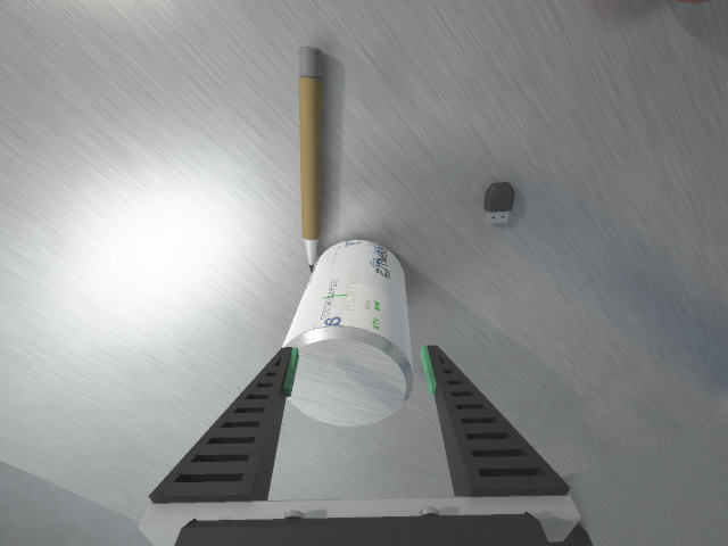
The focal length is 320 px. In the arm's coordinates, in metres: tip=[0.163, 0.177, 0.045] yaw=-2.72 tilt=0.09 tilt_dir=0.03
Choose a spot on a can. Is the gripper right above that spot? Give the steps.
Can: at (353, 337)
Spot straight below the gripper: (362, 331)
Offset right in the image ≈ -0.004 m
Offset up in the image ≈ -0.002 m
Image right, in the arm's axes = (cos(yaw), sin(yaw)) = (cos(-2.72), sin(-2.72)) = (-0.912, -0.409)
Image up, in the arm's axes = (-sin(yaw), cos(yaw)) = (0.409, -0.912)
Move = offset right × image right + offset up × image up = -0.004 × (-0.912, -0.409) + (-0.002) × (0.409, -0.912) = (0.003, 0.003) m
New position = tip + move = (0.163, 0.177) + (0.003, 0.003) = (0.166, 0.180) m
Distance to move = √(0.003² + 0.003²) = 0.004 m
Lined up (within 0.02 m)? 0.004 < 0.02, so yes
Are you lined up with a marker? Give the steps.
Marker: at (311, 146)
Spot straight below the gripper: (362, 331)
Offset right in the image ≈ -0.039 m
Offset up in the image ≈ 0.069 m
Image right, in the arm's axes = (cos(yaw), sin(yaw)) = (cos(-2.72), sin(-2.72)) = (-0.912, -0.409)
Image up, in the arm's axes = (-sin(yaw), cos(yaw)) = (0.409, -0.912)
Move = offset right × image right + offset up × image up = -0.039 × (-0.912, -0.409) + 0.069 × (0.409, -0.912) = (0.064, -0.047) m
New position = tip + move = (0.163, 0.177) + (0.064, -0.047) = (0.227, 0.130) m
Distance to move = √(0.064² + (-0.047)²) = 0.079 m
Lined up (within 0.02 m)? 0.079 ≥ 0.02, so no
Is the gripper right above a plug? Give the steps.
Plug: at (498, 201)
Spot straight below the gripper: (362, 331)
Offset right in the image ≈ 0.084 m
Offset up in the image ≈ 0.034 m
Image right, in the arm's axes = (cos(yaw), sin(yaw)) = (cos(-2.72), sin(-2.72)) = (-0.912, -0.409)
Image up, in the arm's axes = (-sin(yaw), cos(yaw)) = (0.409, -0.912)
Move = offset right × image right + offset up × image up = 0.084 × (-0.912, -0.409) + 0.034 × (0.409, -0.912) = (-0.063, -0.065) m
New position = tip + move = (0.163, 0.177) + (-0.063, -0.065) = (0.100, 0.112) m
Distance to move = √((-0.063)² + (-0.065)²) = 0.091 m
Lined up (within 0.02 m)? 0.091 ≥ 0.02, so no
